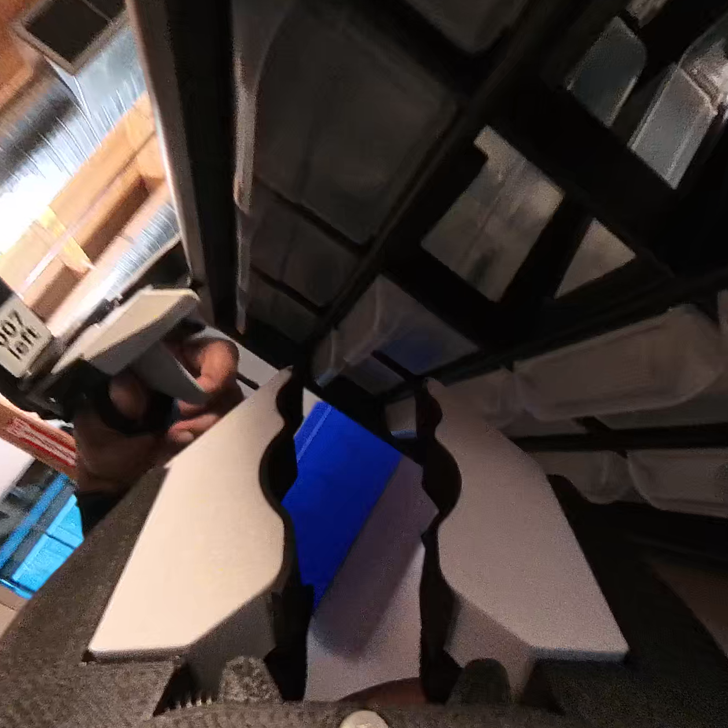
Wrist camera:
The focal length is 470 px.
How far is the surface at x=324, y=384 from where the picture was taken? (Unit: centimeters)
23.4 cm
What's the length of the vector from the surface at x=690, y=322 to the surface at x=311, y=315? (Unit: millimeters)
134 mm
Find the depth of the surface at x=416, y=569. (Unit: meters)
0.334 m
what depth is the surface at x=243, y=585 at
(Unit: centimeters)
6.7 cm
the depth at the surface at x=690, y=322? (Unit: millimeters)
86 mm
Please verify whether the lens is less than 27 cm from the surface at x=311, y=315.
Yes
